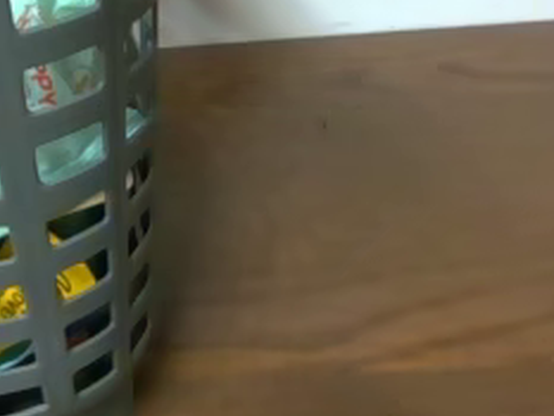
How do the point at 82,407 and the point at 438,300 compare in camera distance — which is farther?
the point at 438,300

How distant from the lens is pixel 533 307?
14.40 inches

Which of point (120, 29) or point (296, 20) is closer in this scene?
point (120, 29)

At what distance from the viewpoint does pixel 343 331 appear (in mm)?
354

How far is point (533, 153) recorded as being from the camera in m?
0.474

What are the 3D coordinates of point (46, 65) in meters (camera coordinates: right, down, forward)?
(-0.062, -0.038, 0.199)

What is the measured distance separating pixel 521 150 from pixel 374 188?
0.316ft

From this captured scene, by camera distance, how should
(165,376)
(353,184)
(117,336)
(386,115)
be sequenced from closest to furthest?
(117,336) < (165,376) < (353,184) < (386,115)

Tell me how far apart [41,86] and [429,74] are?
1.325ft

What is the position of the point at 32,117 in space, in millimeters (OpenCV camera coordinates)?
(-63, -23, 191)

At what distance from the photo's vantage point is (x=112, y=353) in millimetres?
276

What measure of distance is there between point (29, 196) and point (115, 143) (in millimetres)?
29

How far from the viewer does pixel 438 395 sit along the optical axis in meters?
0.324

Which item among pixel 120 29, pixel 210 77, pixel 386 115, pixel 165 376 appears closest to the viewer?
pixel 120 29

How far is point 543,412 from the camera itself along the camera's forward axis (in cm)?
31.9

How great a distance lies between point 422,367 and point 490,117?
225 mm

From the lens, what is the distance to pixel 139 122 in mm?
231

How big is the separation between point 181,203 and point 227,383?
0.138m

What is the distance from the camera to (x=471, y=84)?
0.548 meters

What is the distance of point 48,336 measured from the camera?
0.245 meters

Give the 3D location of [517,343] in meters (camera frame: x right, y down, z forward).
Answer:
(0.099, 0.056, 0.348)

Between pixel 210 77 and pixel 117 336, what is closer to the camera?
pixel 117 336
